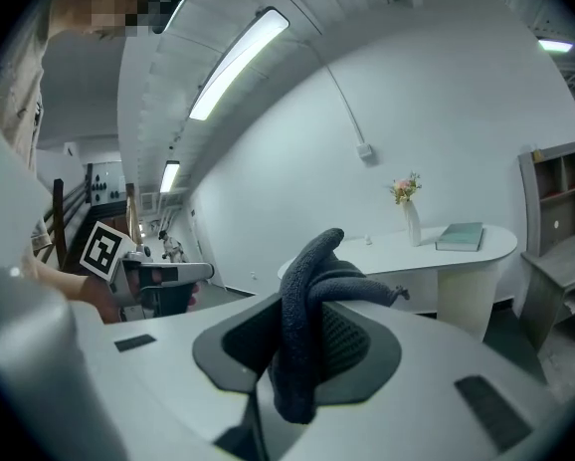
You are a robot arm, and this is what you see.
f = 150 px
Operator: Is the separation between the cloth at (308, 296) and the camera under 5 cm?
Robot: no
Operator: Looking at this photo, would you say the spot at (247, 93) is nearer to the camera than the spot at (360, 209)?
Robot: no
Operator: Do you think the spot at (418, 241) or the spot at (342, 92) is closer to the camera? Reply in plain English.
Robot: The spot at (418, 241) and the spot at (342, 92) differ in depth, and the closer of them is the spot at (418, 241).
Operator: closer to camera: the spot at (206, 94) or the spot at (423, 201)? Reply in plain English.
Robot: Between the spot at (206, 94) and the spot at (423, 201), the lens is nearest to the spot at (423, 201).
